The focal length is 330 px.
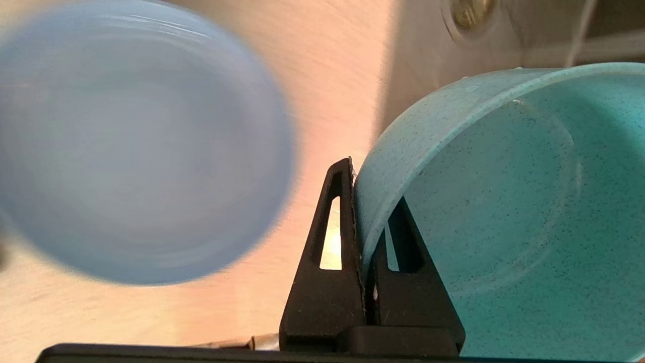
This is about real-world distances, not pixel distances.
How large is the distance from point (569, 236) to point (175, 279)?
272mm

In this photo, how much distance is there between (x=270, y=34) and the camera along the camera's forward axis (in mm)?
240

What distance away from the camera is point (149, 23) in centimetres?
21.2

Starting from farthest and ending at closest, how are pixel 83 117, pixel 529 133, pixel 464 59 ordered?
pixel 464 59 > pixel 83 117 > pixel 529 133

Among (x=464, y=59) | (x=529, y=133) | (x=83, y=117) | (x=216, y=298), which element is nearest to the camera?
(x=529, y=133)

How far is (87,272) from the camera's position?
0.248 m

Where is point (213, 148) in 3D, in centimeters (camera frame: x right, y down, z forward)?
(-8.5, -2.8, 25.3)

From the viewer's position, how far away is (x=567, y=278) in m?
0.165

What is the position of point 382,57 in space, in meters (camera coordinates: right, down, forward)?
(0.049, -0.106, 0.273)

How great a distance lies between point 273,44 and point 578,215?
220mm

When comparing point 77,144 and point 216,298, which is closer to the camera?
point 77,144

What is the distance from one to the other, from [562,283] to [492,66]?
50.2 cm

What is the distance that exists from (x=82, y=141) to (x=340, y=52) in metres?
0.197

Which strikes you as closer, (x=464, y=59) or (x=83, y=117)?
(x=83, y=117)

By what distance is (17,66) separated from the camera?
0.631 feet

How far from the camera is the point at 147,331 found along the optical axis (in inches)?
12.14

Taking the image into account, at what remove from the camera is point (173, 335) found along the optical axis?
0.318 m

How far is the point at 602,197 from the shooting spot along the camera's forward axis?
15.7 centimetres

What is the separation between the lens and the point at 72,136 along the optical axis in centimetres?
21.6

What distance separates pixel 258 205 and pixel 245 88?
0.095 meters

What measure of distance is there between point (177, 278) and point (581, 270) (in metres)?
0.272

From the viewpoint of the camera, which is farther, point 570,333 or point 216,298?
point 216,298

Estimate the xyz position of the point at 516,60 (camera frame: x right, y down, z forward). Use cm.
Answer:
(34.0, -21.9, 57.3)
